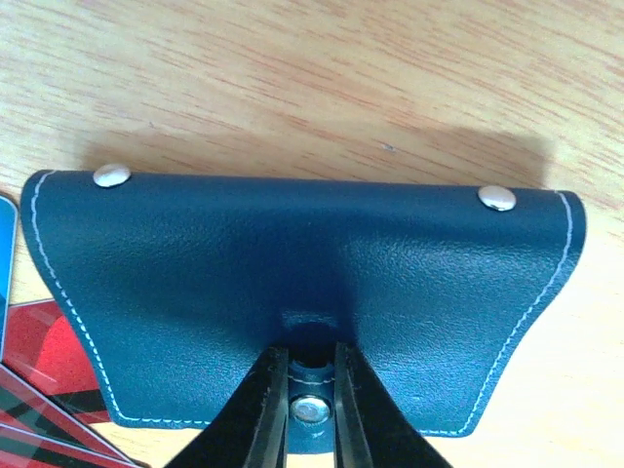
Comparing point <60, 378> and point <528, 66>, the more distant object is point <60, 378>.
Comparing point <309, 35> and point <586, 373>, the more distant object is point <586, 373>.
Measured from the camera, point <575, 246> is 6.9cm away.
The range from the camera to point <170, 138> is 7.9cm.
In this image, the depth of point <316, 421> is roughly 8.8cm.
